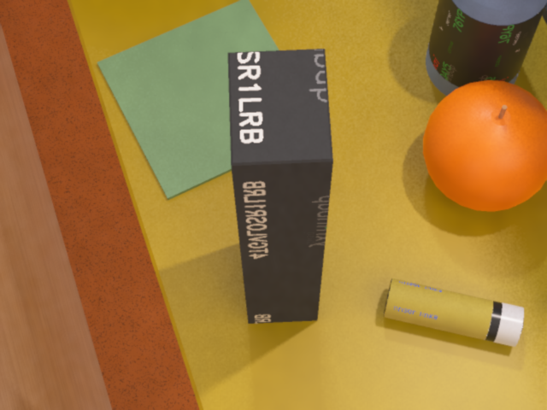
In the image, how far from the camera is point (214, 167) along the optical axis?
0.582 metres

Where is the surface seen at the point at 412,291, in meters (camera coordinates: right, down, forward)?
(0.072, 0.045, 0.532)

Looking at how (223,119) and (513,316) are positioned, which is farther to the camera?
(223,119)

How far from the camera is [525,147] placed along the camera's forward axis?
1.709ft

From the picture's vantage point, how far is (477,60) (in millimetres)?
558

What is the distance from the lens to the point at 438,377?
535mm

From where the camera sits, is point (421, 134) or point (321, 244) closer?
point (321, 244)

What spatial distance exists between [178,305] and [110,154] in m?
0.917

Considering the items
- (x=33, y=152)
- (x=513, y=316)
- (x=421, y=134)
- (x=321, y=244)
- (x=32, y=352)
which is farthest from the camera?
(x=33, y=152)

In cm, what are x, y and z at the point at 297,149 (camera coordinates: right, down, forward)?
(0.9, -2.0, 37.2)

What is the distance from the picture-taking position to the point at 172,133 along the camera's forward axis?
591 millimetres

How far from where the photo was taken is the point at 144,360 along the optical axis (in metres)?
1.323

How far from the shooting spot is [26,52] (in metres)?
1.512

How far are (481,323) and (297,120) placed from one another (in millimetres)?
201

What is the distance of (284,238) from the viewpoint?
43.8cm

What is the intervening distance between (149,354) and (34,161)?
0.958 ft

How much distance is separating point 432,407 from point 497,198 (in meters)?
0.113
